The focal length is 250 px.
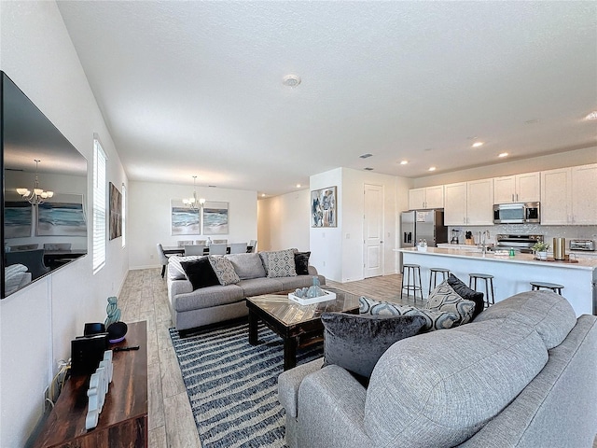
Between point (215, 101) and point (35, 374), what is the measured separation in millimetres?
2479

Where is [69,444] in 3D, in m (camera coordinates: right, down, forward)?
(-0.82, 0.79, 0.90)

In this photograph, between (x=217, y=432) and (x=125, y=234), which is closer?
(x=217, y=432)

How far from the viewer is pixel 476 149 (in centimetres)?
430

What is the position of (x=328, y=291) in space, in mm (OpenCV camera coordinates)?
(361, 805, 2982)

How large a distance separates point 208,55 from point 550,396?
2.61 m

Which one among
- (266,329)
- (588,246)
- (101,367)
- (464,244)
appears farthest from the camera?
(464,244)

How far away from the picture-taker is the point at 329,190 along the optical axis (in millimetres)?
5965

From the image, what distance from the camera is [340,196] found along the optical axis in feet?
18.7

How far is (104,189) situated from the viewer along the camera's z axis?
3.10 metres

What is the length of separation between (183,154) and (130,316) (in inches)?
110

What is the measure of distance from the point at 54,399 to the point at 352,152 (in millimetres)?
4481

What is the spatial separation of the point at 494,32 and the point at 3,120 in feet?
8.69

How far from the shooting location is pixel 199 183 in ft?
25.0

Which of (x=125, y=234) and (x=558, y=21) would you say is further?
(x=125, y=234)

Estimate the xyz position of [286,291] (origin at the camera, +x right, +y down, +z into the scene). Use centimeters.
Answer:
(-15, 88, 325)

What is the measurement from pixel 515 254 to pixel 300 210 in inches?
241

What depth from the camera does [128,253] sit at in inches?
271

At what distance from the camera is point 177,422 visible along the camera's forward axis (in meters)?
1.65

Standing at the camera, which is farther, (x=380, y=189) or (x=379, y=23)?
(x=380, y=189)

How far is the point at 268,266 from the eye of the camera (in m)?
4.00

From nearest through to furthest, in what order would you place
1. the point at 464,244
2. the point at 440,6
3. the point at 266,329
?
the point at 440,6 < the point at 266,329 < the point at 464,244

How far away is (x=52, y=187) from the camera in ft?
3.93
